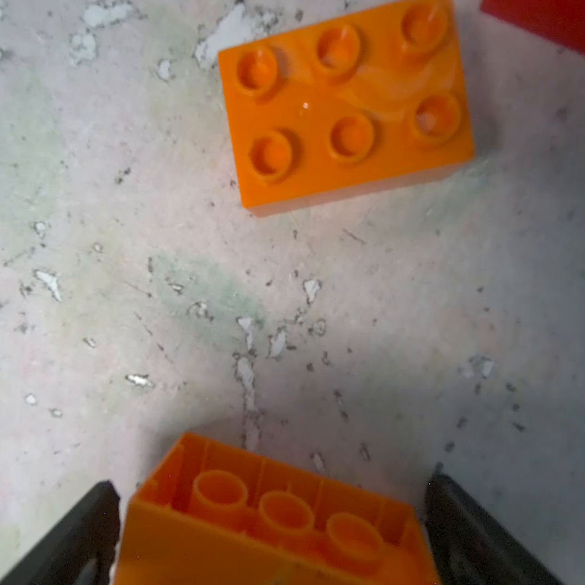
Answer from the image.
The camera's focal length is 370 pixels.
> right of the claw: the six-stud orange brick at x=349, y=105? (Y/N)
Y.
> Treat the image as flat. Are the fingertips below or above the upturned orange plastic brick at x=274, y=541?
Above.
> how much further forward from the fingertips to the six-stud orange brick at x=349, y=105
Roughly 0.020m.
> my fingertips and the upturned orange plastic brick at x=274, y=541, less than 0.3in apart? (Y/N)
N.
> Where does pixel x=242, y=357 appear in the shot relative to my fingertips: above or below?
Above.
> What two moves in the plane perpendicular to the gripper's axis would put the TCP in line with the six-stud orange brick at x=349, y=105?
0.017m to the right, then 0.084m up.
